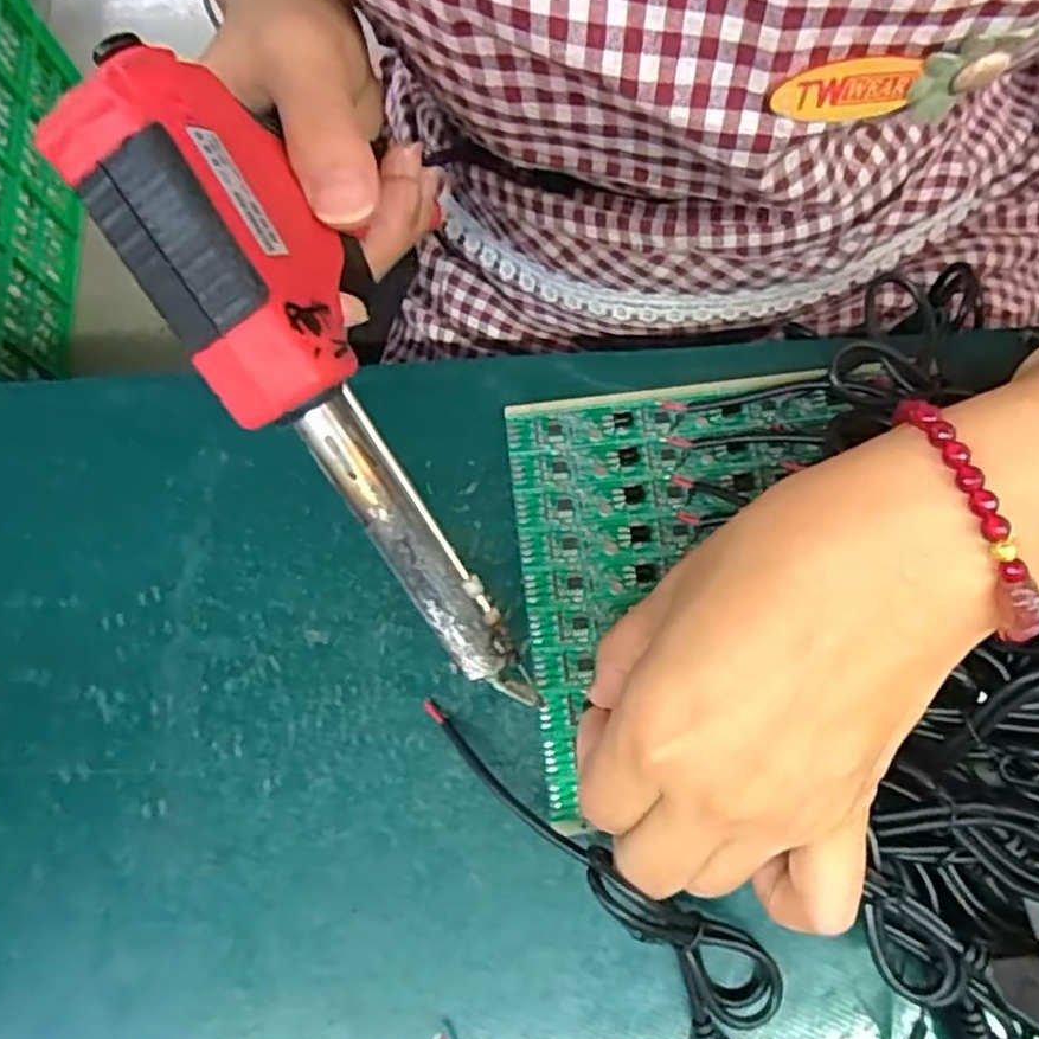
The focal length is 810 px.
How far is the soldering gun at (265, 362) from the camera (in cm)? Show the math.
Edge pixels: (87, 74), (536, 705)
True size: about 20.5 cm
Size in pixels = sqrt((536 - 87)^2 + (705 - 74)^2) = 774 px
Depth = focal length * true size / size in pixels = 810 * 20.5 / 774 = 21.5 cm
